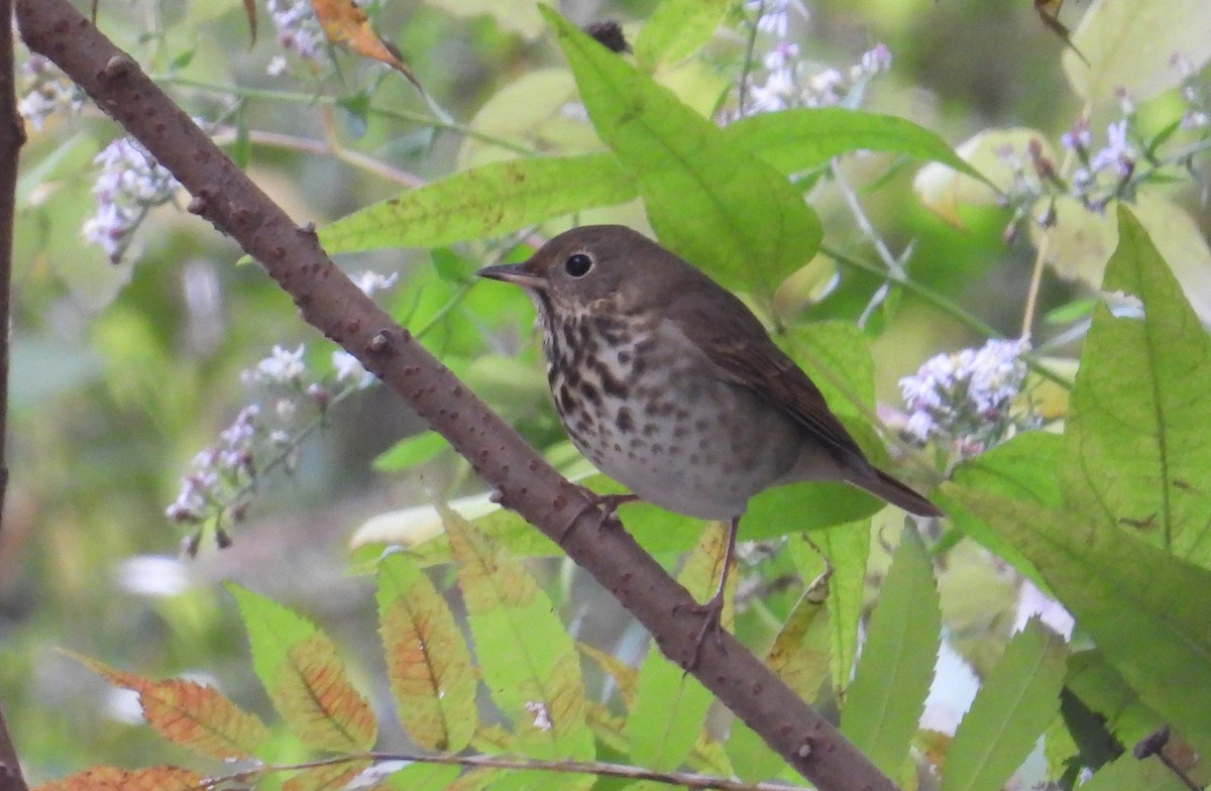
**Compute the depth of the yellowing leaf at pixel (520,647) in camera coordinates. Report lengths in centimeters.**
60.6cm

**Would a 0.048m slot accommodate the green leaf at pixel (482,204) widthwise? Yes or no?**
Yes

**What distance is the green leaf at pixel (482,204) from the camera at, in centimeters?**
67.4cm

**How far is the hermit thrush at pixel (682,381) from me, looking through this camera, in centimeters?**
82.1cm

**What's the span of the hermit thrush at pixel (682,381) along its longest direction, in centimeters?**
18.5cm

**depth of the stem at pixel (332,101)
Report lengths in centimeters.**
79.1cm

